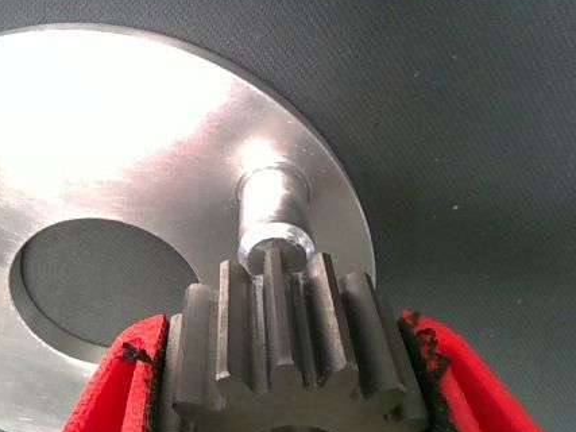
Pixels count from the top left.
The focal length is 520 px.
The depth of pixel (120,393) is 0.074 m.
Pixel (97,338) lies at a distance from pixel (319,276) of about 0.094 m.
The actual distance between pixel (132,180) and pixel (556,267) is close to 0.111 m.
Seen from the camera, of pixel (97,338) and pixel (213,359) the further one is pixel (97,338).
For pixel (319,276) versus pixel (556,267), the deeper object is pixel (556,267).
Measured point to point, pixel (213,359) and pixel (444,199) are 0.077 m apart.
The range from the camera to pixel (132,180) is 0.116 m.
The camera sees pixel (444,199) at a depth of 0.130 m.
